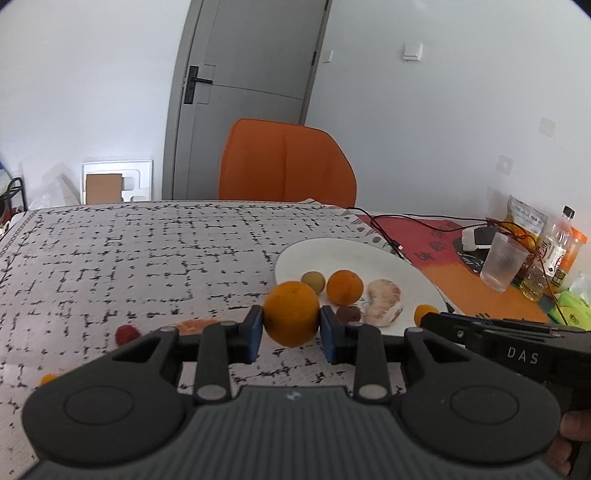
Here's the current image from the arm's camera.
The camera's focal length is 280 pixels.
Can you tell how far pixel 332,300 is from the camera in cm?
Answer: 29.8 centimeters
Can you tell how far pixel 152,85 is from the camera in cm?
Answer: 123.1 centimeters
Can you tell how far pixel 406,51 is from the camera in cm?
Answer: 90.3 centimeters
